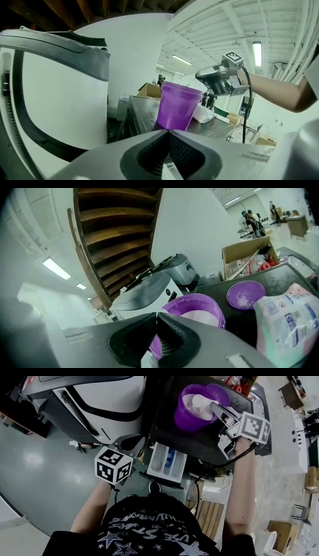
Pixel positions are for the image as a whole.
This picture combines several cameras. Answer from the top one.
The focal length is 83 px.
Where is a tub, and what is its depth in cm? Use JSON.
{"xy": [178, 107], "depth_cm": 26.9}
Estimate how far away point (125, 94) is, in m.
1.164
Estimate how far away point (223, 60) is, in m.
0.264
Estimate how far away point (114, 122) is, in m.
1.354
